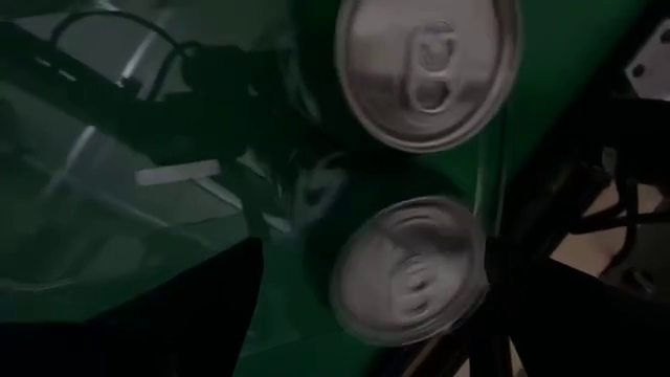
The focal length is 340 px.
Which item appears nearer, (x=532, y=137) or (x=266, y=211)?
(x=266, y=211)

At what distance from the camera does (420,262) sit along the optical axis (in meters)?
0.116

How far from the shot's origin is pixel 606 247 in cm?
36.1

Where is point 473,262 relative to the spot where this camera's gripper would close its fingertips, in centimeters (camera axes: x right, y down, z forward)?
(3.9, 0.7, 1.4)

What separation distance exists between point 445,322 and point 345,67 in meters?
0.099

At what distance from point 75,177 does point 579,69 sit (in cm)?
35.9

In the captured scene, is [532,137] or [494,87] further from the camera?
[532,137]

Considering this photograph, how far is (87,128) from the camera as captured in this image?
184mm

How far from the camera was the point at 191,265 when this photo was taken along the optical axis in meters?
0.227

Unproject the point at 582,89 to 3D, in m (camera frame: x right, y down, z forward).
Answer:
(0.201, -0.083, 0.276)

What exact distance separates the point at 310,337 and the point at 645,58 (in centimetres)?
34.1

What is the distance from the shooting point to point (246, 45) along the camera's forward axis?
19.3 centimetres

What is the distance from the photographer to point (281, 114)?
8.28 inches

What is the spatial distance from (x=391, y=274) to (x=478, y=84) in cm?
6.6

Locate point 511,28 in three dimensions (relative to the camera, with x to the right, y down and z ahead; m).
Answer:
(0.051, -0.048, 0.099)

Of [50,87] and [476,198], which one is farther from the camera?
[476,198]

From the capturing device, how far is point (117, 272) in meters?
0.214

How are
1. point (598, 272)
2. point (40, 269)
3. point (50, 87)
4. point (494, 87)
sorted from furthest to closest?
point (598, 272) → point (40, 269) → point (50, 87) → point (494, 87)

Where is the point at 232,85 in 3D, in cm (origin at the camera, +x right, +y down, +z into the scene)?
(-6.1, -6.1, 19.8)

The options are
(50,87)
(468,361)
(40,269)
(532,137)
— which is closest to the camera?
(50,87)

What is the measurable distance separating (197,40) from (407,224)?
0.513 ft

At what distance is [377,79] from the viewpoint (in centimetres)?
9.0

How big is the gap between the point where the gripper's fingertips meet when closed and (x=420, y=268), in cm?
2.1

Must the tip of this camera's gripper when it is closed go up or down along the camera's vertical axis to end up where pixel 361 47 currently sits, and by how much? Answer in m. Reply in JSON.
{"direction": "up", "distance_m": 0.055}

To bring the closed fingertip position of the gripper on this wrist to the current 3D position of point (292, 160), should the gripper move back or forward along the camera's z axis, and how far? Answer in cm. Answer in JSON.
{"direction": "forward", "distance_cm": 11.3}

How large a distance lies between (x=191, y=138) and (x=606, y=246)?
0.417 meters

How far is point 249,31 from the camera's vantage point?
19.2 cm
